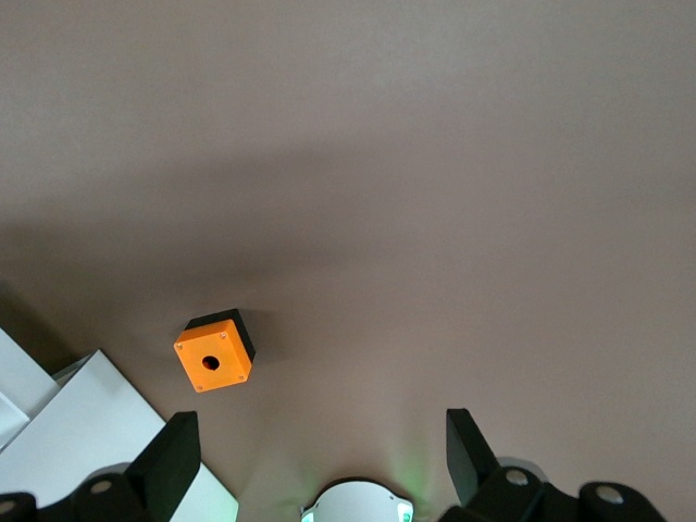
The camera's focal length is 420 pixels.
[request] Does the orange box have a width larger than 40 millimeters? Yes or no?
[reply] yes
